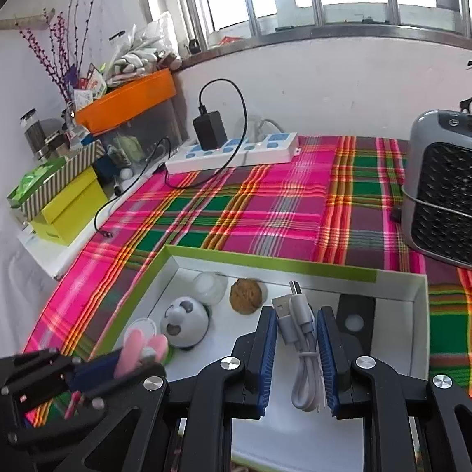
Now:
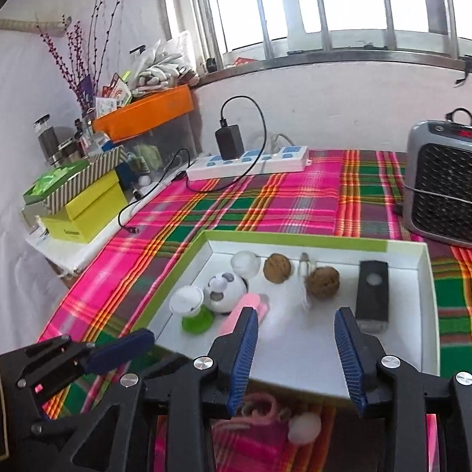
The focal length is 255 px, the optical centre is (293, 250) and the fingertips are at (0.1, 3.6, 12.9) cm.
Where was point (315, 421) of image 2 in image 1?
out of view
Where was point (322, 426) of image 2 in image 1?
out of view
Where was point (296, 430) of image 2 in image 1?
out of view
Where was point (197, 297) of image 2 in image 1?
[150, 332]
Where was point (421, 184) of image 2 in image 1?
[426, 193]
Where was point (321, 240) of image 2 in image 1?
[296, 265]
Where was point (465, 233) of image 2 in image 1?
out of view
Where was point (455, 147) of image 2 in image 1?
out of view
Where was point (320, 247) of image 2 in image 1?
[295, 272]
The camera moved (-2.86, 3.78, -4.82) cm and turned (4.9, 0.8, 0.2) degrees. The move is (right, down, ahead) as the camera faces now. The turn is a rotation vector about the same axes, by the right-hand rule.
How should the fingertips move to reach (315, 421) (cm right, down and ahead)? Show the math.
Same point in image 1: out of view, so can't triangulate
Estimated depth: about 13.3 cm
Right of the camera: about 1.4 cm
Down from the camera: about 10.7 cm
From the fingertips = (right, down, depth) - fingertips = (1.4, 10.7, 13.3) - (0.1, 3.6, 12.9) = (1.3, 7.1, 0.4) cm
Would the fingertips close on that exact spot? no
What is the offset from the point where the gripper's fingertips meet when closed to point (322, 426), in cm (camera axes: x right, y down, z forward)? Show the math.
Same point in image 1: out of view, so can't triangulate
Estimated depth: about 14.4 cm
Right of the camera: about 2.0 cm
Down from the camera: about 12.2 cm
From the fingertips = (right, down, depth) - fingertips = (2.0, 12.2, 14.4) - (0.1, 3.6, 12.9) = (1.9, 8.6, 1.5) cm
Would the fingertips close on that exact spot? no
